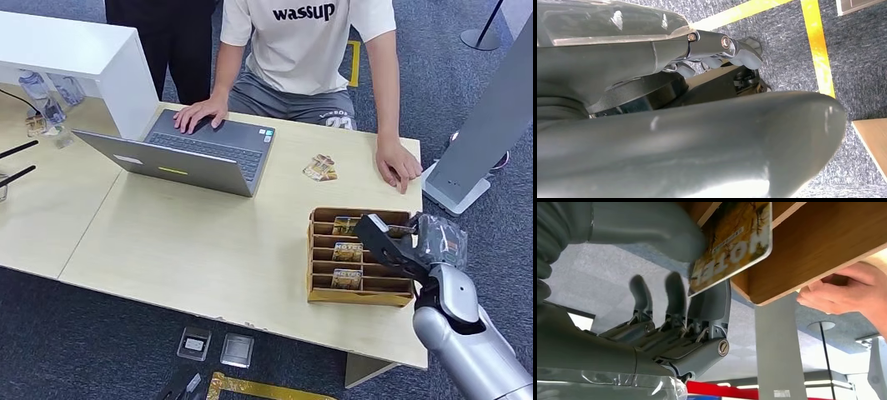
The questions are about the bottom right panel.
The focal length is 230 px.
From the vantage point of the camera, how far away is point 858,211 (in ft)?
0.255

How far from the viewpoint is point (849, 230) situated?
79 millimetres

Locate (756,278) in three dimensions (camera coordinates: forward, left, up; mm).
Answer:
(113, -21, 11)

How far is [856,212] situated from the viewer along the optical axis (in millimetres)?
78

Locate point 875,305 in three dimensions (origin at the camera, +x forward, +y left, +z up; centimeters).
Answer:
(26.2, -18.6, -0.5)

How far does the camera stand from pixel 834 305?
10.20 inches

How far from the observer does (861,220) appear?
2.99 inches

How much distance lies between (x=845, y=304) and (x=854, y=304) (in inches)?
0.43

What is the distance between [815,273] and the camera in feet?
0.284

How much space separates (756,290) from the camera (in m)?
0.111

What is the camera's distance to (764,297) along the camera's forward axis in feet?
0.345

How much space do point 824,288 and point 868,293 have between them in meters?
0.052

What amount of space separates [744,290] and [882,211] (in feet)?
0.200

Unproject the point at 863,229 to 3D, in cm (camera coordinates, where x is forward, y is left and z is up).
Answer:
(7.5, -4.9, 2.3)

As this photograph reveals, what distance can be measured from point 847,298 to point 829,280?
29 millimetres

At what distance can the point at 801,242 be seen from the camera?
0.314 feet
